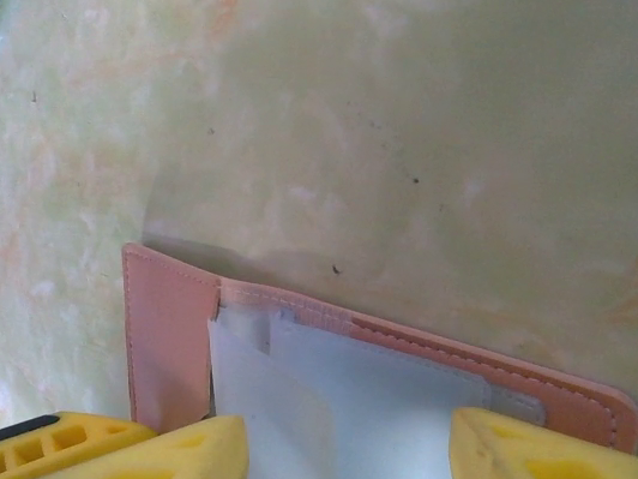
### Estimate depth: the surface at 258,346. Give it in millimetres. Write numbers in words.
One hundred thirty millimetres.

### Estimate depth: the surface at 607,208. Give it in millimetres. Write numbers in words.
Seventy-six millimetres.

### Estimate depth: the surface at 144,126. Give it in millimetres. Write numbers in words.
One hundred sixty-three millimetres.

